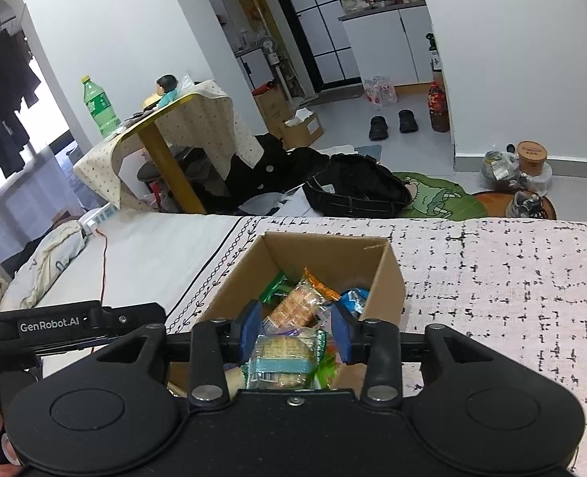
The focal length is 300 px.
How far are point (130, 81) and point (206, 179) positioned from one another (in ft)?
2.515

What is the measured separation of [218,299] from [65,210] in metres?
2.923

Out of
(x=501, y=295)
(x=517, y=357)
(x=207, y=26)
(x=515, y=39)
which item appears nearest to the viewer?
(x=517, y=357)

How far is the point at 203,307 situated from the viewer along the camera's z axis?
1.426 feet

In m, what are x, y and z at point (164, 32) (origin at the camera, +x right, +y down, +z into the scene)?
(-0.742, -1.171, 1.282)

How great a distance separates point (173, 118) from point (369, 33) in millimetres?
1732

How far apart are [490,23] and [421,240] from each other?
3.332ft

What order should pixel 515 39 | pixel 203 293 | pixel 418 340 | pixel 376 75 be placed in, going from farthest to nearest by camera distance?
pixel 376 75 > pixel 515 39 > pixel 203 293 > pixel 418 340

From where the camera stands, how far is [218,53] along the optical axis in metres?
1.434

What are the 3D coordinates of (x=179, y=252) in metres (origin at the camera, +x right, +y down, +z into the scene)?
(-0.237, 0.030, 0.589)

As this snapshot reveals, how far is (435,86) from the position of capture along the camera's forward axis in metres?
1.357

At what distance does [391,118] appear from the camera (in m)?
1.838

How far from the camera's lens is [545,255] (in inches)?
10.29

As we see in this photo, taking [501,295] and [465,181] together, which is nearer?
[501,295]

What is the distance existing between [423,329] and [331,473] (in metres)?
0.285

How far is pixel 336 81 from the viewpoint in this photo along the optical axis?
2865mm

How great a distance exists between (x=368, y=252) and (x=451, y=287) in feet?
0.383

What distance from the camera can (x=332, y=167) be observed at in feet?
3.631

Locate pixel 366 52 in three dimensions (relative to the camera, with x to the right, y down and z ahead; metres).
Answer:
(0.589, -1.522, 2.037)

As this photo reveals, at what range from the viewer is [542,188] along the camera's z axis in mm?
858

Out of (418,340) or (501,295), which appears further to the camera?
(501,295)

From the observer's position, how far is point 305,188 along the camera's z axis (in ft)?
3.656

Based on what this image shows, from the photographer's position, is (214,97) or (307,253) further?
(214,97)
